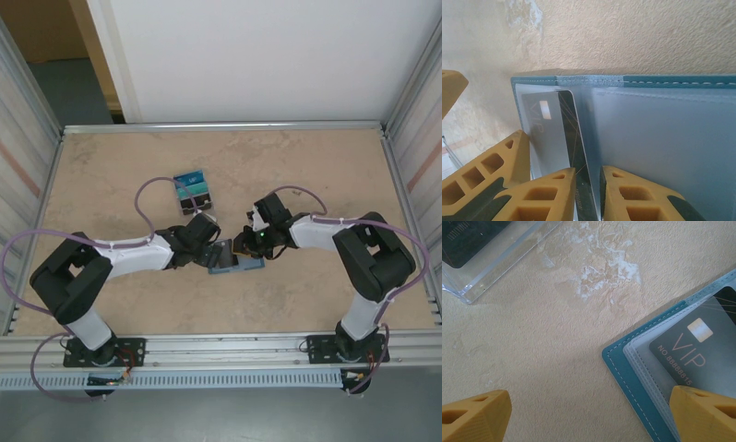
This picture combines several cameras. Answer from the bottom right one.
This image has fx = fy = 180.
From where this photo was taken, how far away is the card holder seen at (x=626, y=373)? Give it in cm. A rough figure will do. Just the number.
10

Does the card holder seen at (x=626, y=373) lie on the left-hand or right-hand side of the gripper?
right

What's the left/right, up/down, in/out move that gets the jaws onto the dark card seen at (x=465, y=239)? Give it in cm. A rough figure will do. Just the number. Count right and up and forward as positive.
[-8, 7, 5]

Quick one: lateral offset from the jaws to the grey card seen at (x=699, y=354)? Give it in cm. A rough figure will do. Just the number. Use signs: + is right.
6

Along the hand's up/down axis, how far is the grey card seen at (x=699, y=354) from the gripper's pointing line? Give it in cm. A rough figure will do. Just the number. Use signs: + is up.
2

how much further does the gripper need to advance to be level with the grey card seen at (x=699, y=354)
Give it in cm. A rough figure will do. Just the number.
1

